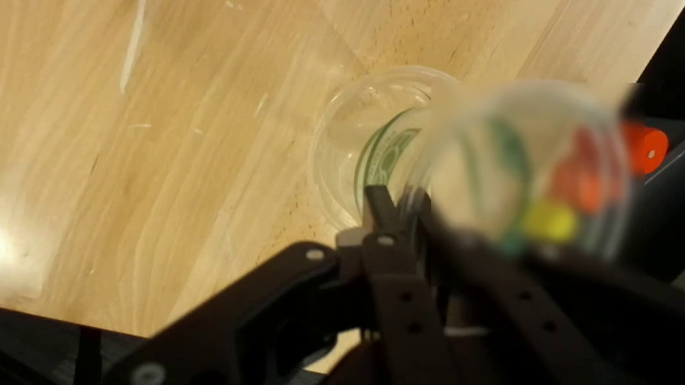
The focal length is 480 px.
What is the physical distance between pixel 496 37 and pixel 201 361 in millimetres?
353

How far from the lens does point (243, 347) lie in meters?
0.09

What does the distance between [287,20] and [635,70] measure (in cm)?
32.9

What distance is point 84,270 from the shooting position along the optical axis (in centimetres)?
30.8

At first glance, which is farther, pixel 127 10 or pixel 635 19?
pixel 635 19

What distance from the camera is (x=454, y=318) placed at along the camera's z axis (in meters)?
0.13

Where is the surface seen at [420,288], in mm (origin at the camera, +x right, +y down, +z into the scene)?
(16, 20, 100)

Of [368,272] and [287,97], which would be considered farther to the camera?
[287,97]

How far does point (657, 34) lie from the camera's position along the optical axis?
1.445ft

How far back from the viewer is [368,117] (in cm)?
34.0

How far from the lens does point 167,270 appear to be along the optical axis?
0.33 metres

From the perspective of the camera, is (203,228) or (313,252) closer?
(313,252)

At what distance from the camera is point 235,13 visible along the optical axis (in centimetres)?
29.2

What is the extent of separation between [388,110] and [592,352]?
0.910 ft

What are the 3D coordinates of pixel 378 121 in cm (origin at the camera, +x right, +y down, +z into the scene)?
(2.5, -5.1, 34.2)

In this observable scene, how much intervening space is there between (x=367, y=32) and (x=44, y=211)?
0.777 feet

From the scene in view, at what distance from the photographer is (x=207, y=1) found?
28.5cm

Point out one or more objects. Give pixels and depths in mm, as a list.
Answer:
- standing cup (353,115): 337 mm
